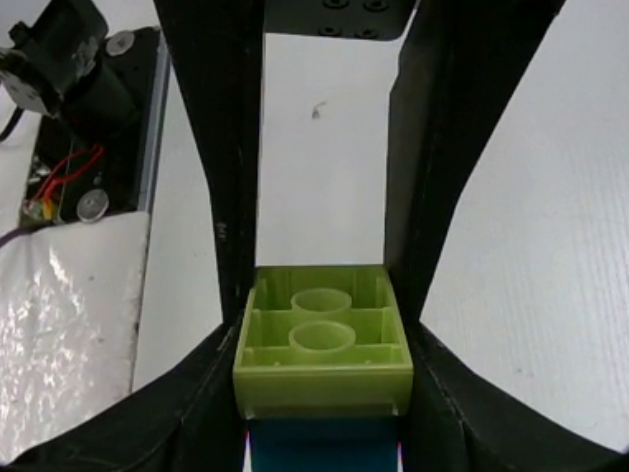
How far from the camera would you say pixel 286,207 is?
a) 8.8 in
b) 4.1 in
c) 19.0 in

c

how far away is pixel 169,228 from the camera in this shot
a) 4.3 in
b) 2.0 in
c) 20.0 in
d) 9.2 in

c

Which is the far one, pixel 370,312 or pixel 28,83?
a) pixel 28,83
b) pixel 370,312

a

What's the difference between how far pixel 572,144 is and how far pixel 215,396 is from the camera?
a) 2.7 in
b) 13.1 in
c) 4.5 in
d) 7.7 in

b

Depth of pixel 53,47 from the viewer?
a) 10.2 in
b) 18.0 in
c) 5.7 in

b

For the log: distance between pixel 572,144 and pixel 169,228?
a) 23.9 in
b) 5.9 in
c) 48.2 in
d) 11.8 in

d

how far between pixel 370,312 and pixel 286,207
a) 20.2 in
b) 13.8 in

b

